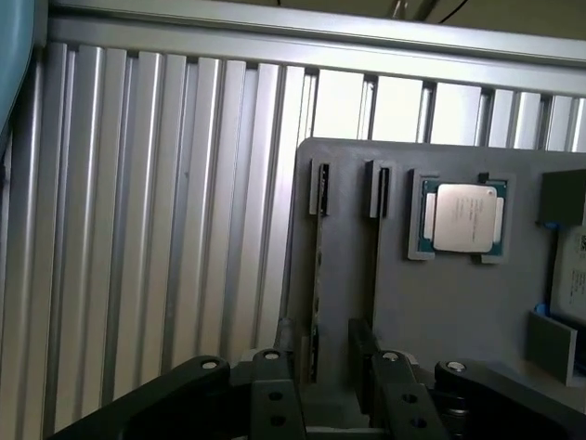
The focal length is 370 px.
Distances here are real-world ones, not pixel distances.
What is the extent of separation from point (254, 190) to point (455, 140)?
0.461 feet

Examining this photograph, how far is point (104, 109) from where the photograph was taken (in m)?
0.249

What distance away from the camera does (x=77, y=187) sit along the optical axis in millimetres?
251

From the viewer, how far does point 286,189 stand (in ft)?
0.821

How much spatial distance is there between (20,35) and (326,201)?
19.8cm

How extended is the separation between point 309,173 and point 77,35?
18.2 cm

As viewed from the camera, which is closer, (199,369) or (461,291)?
(199,369)

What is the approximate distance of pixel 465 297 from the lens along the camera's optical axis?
9.58 inches

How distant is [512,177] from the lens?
0.754 ft

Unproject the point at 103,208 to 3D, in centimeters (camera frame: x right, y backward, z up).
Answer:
(-13.1, -25.1, 0.8)

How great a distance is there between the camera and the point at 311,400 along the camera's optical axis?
0.246 metres

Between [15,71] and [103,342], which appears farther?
[103,342]

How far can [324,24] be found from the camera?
24.3 cm

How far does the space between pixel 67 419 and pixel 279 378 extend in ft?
0.807

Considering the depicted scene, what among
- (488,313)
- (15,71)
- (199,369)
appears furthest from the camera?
(488,313)

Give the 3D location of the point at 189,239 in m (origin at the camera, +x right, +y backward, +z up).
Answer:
(-0.071, -0.252, -0.013)

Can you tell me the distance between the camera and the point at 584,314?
211 millimetres

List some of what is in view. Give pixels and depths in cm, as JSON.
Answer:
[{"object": "grey holder", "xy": [442, 304], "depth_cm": 24.3}]
